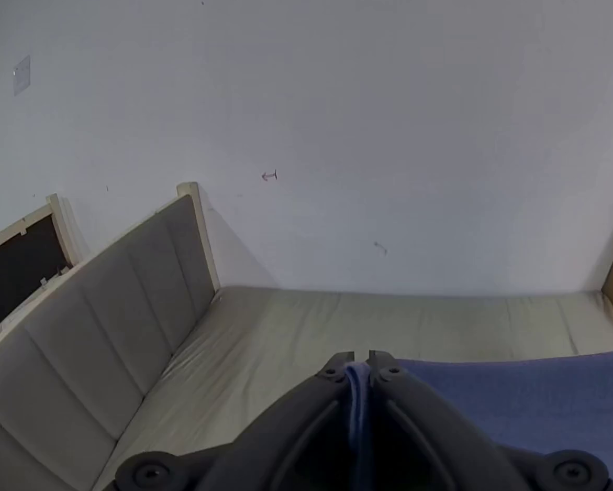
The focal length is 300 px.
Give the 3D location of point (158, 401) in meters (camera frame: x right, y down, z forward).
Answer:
(-0.385, 0.387, 0.637)

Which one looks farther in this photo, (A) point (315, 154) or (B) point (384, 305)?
(B) point (384, 305)

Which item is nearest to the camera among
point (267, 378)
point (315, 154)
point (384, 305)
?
point (267, 378)

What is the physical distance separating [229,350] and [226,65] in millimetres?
794

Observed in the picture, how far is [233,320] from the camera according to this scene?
35.60 inches

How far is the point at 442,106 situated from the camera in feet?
2.175

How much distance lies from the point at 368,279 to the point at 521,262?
0.523 meters

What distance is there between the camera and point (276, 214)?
922mm

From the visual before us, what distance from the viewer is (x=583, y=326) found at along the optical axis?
0.640m

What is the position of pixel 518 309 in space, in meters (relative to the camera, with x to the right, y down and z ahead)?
(0.672, 0.219, 0.778)

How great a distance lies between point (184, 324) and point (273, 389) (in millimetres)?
351

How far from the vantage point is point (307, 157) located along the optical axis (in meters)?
0.816

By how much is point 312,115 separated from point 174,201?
1.546 ft

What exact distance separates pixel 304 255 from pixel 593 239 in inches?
40.25

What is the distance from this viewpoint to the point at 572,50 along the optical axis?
46.4 cm

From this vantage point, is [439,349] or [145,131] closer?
[439,349]

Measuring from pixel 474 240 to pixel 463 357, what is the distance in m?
0.362

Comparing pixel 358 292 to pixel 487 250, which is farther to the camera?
pixel 358 292

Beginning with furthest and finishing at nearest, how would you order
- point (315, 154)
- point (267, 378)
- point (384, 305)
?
point (384, 305)
point (315, 154)
point (267, 378)

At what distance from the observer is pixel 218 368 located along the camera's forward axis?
28.85 inches

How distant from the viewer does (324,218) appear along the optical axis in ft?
2.924

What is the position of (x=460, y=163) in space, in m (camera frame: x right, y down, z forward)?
(0.417, -0.227, 0.719)

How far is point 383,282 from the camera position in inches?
37.41
